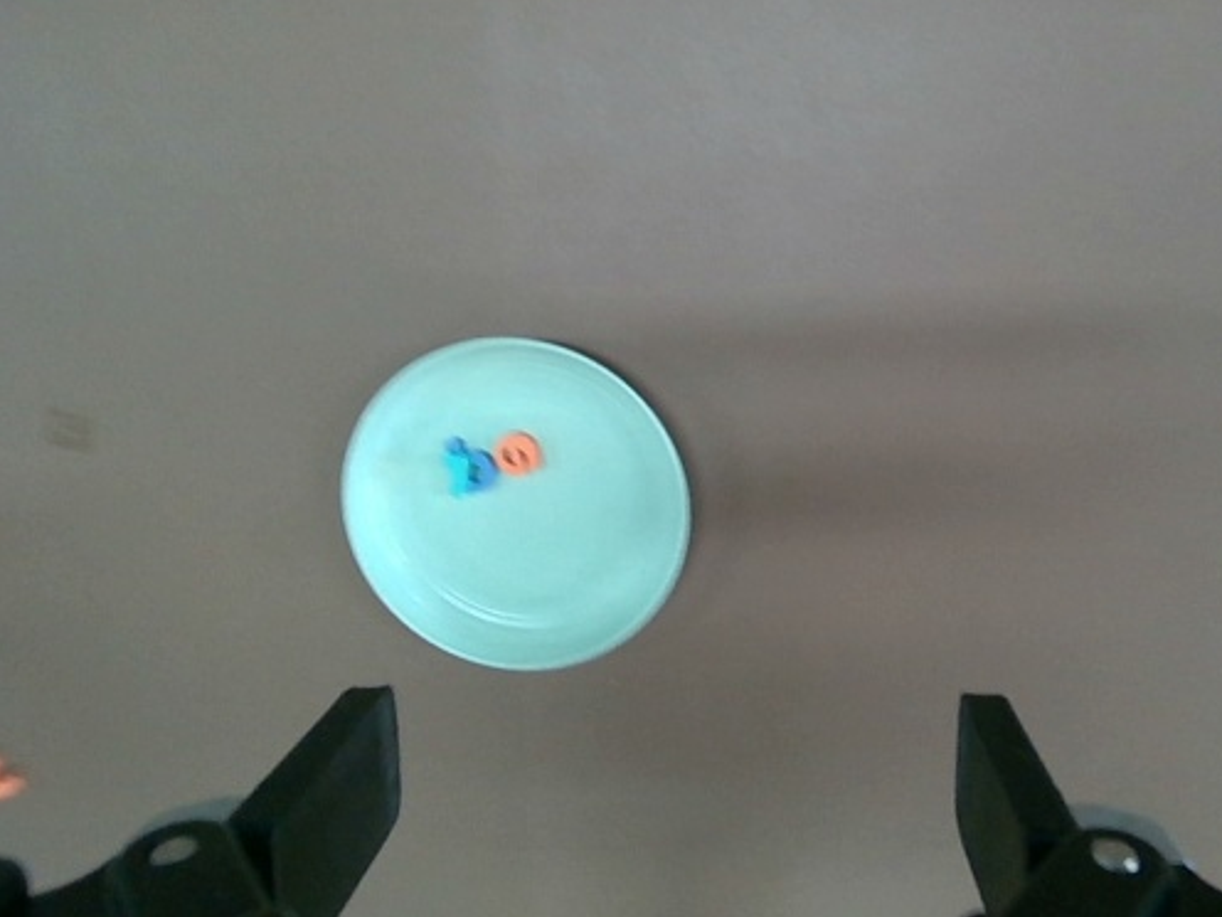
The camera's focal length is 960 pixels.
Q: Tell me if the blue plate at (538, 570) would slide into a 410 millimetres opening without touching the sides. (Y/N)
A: Y
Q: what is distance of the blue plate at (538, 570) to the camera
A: About 569 millimetres.
